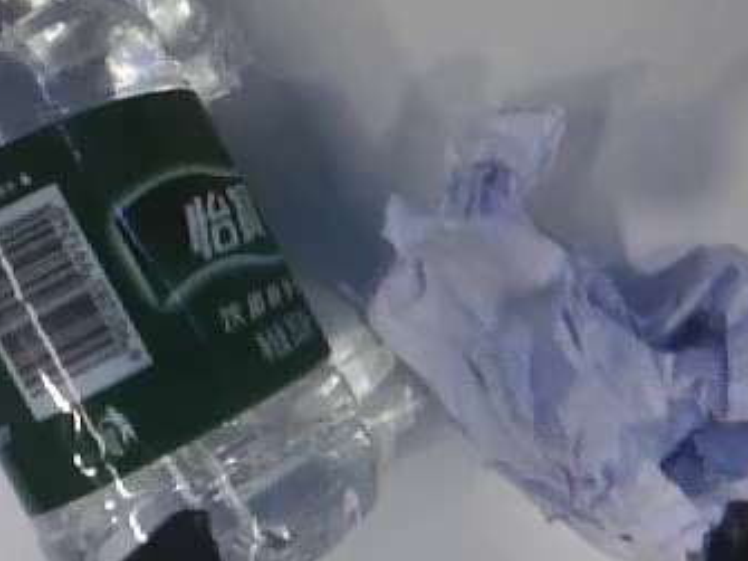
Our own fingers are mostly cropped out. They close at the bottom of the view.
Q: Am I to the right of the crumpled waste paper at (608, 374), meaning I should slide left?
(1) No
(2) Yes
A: 1
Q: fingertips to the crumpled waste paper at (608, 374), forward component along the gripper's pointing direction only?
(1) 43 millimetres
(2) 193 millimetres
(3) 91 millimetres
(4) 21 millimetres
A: 1
